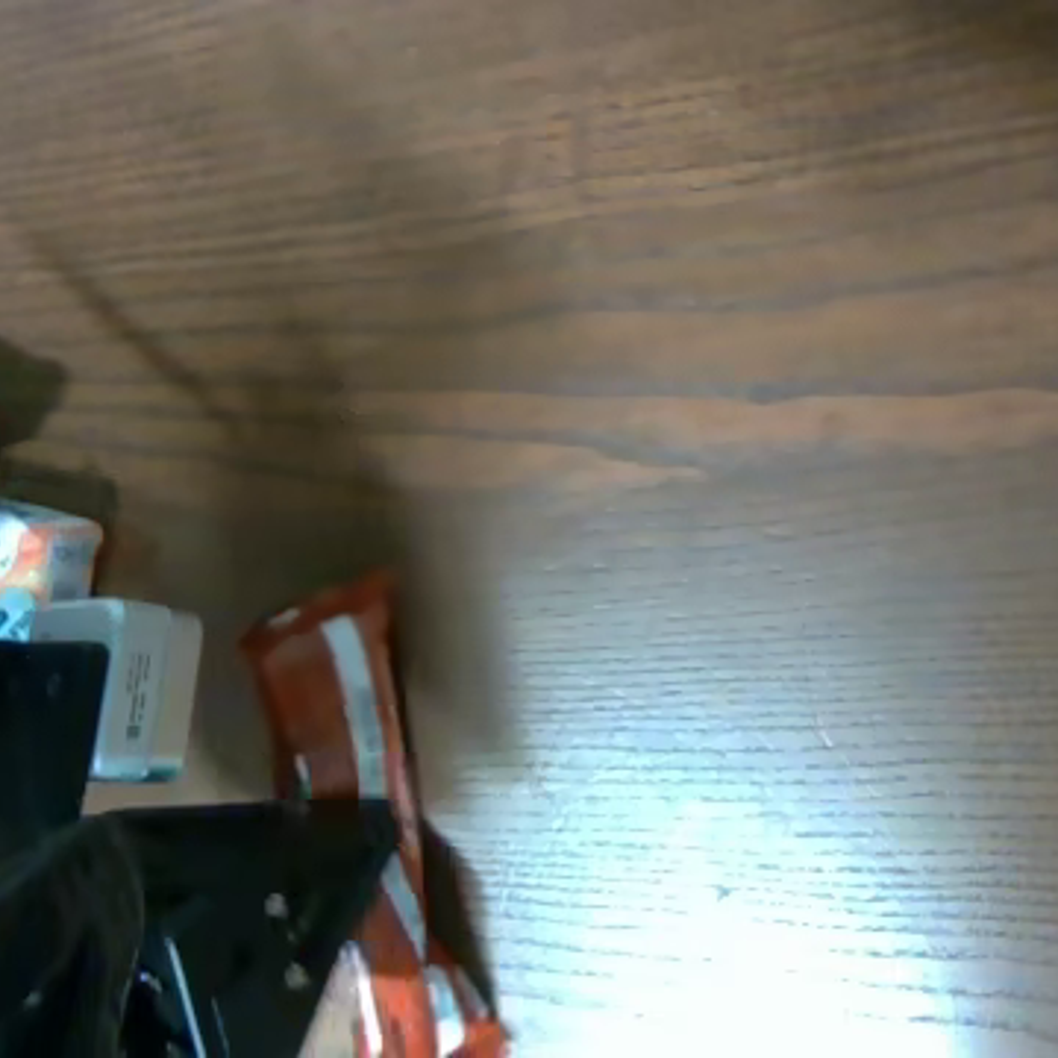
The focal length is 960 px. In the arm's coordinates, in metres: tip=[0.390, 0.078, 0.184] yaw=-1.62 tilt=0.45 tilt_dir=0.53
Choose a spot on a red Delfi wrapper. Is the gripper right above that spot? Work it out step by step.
Red Delfi wrapper: pixel (315, 650)
Where the gripper would land: (753, 610)
Gap right in the picture: about -0.137 m
Gap up in the picture: about -0.018 m
Picture right, in the arm's axes = (cos(yaw), sin(yaw)) = (cos(-1.62), sin(-1.62)) = (-0.049, -0.999)
Picture up, in the arm's axes = (-sin(yaw), cos(yaw)) = (0.999, -0.049)
Move = gap right * picture right + gap up * picture up = -0.137 * (-0.049, -0.999) + (-0.018) * (0.999, -0.049) = (-0.011, 0.138) m
Target = tip + move = (0.390, 0.078) + (-0.011, 0.138) = (0.379, 0.216) m
Length of the move = sqrt((-0.011)^2 + 0.138^2) = 0.138 m
Lined up (within 0.02 m)? 0.138 >= 0.02, so no
